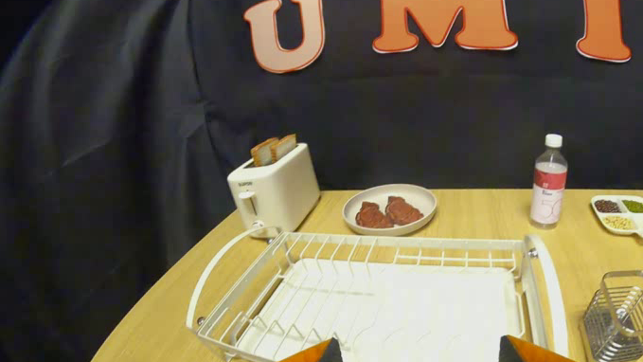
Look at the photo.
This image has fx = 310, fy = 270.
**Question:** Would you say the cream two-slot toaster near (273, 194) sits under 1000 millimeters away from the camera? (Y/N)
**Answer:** Y

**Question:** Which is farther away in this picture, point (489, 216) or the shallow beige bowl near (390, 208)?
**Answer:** It would be the shallow beige bowl near (390, 208).

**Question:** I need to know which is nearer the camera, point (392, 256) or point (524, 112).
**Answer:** That would be point (392, 256).

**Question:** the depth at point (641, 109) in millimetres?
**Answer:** The depth is 424 millimeters.

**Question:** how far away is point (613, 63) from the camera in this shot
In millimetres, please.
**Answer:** Roughly 429 millimeters.

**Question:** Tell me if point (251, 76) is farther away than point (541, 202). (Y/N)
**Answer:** Y

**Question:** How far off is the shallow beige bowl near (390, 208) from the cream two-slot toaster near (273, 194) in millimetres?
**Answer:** Around 237 millimeters, point to point.

